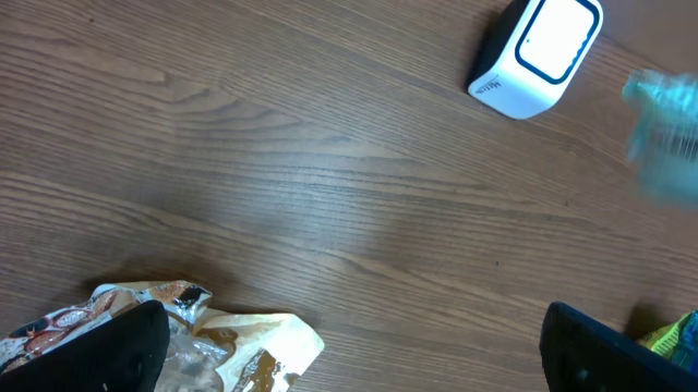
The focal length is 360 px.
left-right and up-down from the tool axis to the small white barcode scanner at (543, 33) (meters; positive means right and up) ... (0.20, 0.06)
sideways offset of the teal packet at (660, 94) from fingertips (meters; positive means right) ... 0.14
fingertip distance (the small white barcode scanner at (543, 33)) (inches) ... 15
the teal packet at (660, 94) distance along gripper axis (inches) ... 4
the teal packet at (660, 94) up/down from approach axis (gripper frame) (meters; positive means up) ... 0.04
